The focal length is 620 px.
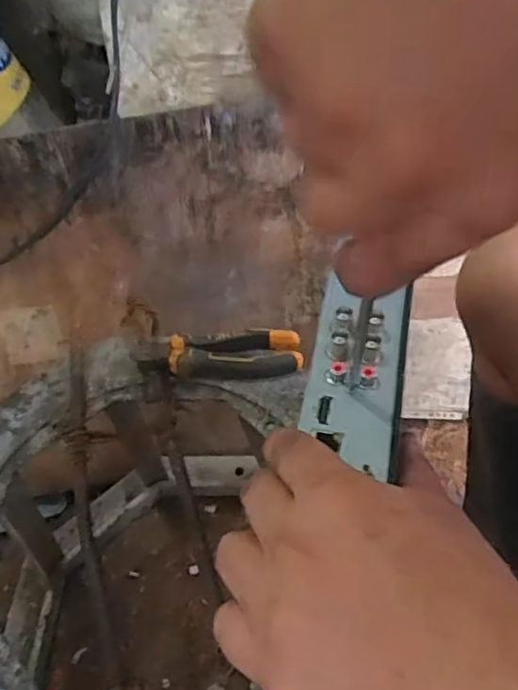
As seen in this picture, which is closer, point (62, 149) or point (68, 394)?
point (68, 394)

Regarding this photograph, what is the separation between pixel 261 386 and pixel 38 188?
0.392m

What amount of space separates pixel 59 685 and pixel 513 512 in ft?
1.898

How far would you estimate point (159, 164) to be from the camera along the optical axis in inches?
29.54

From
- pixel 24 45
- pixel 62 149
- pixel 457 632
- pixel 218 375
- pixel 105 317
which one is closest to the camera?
pixel 457 632

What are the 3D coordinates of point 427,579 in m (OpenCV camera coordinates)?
(0.053, 0.073, 0.189)

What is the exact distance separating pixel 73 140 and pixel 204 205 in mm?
166

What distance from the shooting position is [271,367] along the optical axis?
565 mm

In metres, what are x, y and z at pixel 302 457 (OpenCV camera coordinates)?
(0.016, 0.042, 0.228)

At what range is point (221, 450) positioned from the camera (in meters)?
0.929

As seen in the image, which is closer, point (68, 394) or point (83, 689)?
point (68, 394)

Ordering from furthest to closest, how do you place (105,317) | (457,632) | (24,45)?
(24,45) > (105,317) > (457,632)

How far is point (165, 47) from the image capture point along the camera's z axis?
30.21 inches

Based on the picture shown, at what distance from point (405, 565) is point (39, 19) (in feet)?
3.364

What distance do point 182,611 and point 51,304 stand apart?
43.2cm

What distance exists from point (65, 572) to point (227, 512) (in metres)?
0.229

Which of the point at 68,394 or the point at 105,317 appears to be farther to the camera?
the point at 105,317

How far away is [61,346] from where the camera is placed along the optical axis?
84.8cm

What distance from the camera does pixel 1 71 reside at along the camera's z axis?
2.532 feet

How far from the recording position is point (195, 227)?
786 mm

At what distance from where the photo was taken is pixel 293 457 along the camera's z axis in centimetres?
23.1

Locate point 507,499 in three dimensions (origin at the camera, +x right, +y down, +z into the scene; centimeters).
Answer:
(27.7, 17.3, 68.0)

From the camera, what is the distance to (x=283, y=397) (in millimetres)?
557
